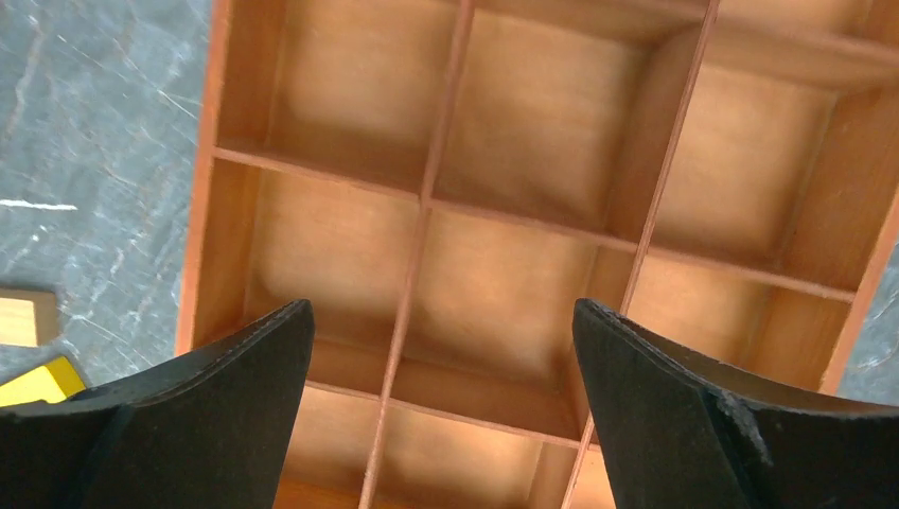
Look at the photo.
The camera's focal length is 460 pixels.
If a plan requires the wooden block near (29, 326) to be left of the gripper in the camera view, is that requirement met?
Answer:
yes
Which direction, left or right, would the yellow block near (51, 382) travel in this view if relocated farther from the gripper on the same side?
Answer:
left
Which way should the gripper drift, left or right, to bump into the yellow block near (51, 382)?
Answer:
left
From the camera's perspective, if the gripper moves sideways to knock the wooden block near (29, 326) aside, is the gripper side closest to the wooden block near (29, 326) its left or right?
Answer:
left
